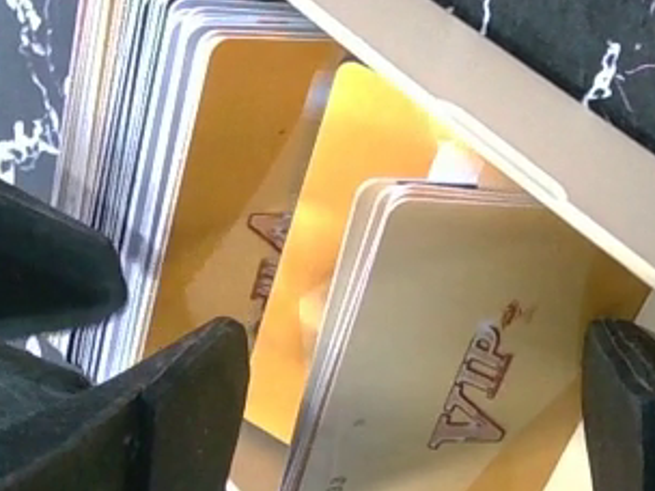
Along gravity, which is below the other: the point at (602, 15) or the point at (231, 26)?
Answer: point at (602, 15)
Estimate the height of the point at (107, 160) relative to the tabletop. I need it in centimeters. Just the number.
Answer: 6.0
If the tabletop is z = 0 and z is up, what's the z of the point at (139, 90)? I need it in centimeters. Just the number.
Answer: 5.9
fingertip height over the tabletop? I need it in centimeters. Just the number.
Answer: 3.4
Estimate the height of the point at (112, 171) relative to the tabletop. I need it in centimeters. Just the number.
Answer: 6.0
